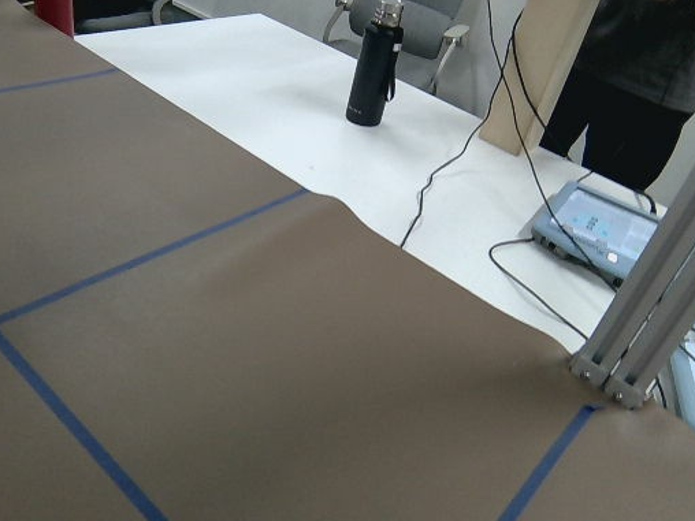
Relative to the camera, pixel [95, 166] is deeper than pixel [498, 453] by 8.3 in.
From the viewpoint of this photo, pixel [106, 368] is 19.7 in away.
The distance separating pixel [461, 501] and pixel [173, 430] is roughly 8.7 in.
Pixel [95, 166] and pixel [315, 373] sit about 15.2 in from each other.
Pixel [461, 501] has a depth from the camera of 18.7 in.
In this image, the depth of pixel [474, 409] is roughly 21.7 in.
